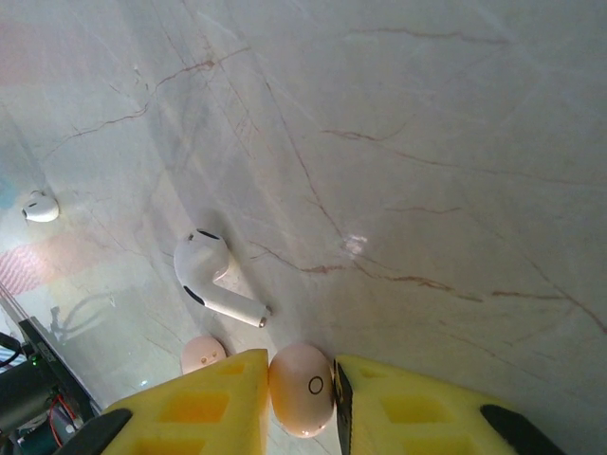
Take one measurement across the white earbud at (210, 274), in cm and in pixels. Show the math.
True span: about 2.8 cm
Edge pixels: (185, 237), (243, 322)
Apparent span = sqrt((243 - 185)^2 + (322 - 237)^2) = 103 px
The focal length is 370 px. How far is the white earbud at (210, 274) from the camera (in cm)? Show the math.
Depth = focal length * true span / apparent span = 370 * 2.8 / 103 = 10.1 cm
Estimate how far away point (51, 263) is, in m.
0.27
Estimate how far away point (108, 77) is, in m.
0.12
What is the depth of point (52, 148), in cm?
18.1
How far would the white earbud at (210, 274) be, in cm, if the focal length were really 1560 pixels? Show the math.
Depth = focal length * true span / apparent span = 1560 * 2.8 / 103 = 42.4 cm
